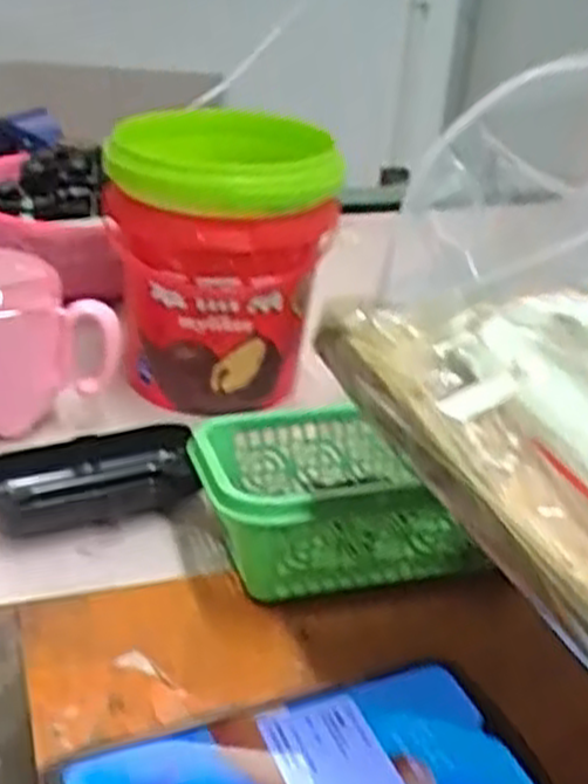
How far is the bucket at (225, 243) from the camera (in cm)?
57.0
